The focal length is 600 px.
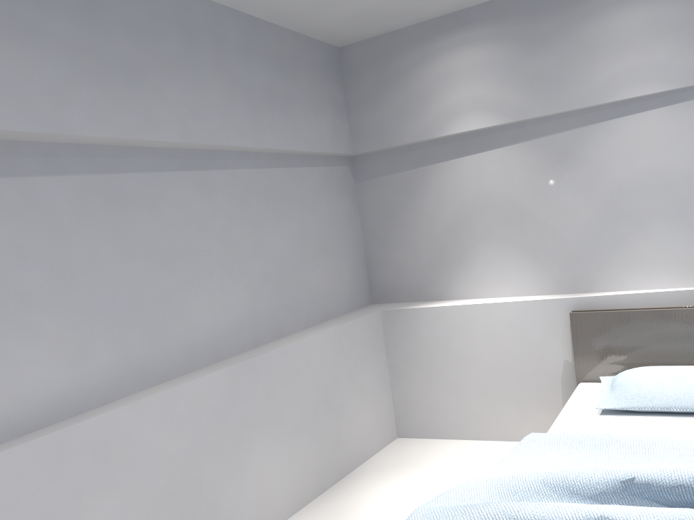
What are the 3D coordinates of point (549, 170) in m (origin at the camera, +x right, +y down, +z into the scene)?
(1.25, -0.55, 3.69)

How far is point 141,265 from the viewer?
8.97ft

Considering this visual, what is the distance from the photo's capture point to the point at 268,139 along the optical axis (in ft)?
11.2

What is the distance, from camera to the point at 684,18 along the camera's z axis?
3.19 m

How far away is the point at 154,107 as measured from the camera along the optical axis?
2.70 m

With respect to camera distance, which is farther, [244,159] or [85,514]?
[244,159]

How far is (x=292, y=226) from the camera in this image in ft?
12.2

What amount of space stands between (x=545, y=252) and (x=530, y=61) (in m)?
1.17

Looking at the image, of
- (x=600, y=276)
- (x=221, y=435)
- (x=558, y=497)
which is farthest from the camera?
(x=600, y=276)

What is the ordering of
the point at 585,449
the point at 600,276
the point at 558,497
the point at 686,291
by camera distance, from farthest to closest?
the point at 600,276 → the point at 686,291 → the point at 585,449 → the point at 558,497

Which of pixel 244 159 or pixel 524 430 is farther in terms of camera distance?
pixel 524 430

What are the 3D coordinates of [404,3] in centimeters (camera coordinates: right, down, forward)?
(34, -151, 353)

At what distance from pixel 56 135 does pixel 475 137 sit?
2545mm

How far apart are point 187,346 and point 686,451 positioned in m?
2.19

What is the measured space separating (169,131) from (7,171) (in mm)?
735

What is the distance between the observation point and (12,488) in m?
2.08

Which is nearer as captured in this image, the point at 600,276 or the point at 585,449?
the point at 585,449

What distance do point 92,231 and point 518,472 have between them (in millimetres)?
1953

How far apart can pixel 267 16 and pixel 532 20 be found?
1.56 metres

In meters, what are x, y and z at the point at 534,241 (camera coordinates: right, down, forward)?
(1.18, -0.12, 3.79)

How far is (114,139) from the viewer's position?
8.35 feet

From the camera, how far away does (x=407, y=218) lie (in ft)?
13.9

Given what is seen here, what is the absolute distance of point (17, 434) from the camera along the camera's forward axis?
220 cm
